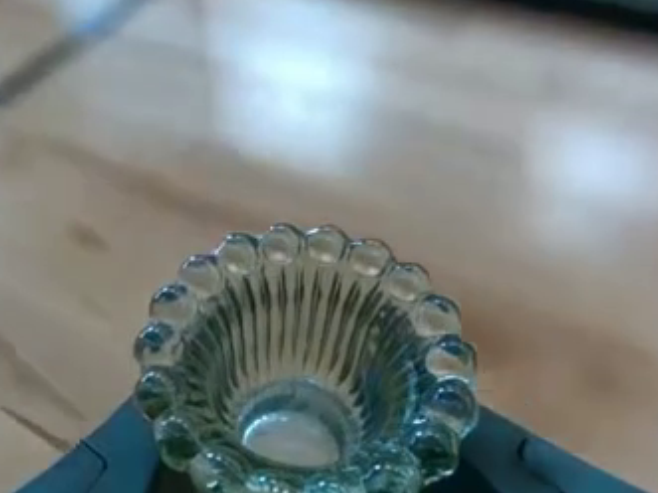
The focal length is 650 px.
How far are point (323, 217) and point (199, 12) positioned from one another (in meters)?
0.200

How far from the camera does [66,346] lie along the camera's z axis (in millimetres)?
242

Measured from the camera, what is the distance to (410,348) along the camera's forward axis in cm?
8.2

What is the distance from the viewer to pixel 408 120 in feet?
1.121

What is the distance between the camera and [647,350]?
25.1 centimetres

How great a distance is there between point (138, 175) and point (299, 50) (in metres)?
0.133

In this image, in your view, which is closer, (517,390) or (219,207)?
(517,390)

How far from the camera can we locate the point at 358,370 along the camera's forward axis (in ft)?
0.299

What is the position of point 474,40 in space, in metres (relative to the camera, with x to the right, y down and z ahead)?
(0.081, -0.117, 0.393)

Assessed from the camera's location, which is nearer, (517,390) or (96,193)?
(517,390)

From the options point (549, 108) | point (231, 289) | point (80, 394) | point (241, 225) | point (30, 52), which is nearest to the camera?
point (231, 289)

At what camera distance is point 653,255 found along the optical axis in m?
0.283

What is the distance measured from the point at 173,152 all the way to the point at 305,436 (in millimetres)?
248

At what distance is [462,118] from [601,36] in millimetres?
114

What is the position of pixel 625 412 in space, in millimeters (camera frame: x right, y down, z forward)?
(100, 57, 234)

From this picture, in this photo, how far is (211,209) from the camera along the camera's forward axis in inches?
11.63

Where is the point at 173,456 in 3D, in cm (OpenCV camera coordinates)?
(-1.7, 2.3, 6.9)

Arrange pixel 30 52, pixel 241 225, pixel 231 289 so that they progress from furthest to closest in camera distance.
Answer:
pixel 30 52, pixel 241 225, pixel 231 289

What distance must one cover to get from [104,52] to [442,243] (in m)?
0.241

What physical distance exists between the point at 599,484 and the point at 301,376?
43 mm

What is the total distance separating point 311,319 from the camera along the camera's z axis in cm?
9.1

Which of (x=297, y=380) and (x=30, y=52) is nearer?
(x=297, y=380)

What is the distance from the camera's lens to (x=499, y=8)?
0.419 metres
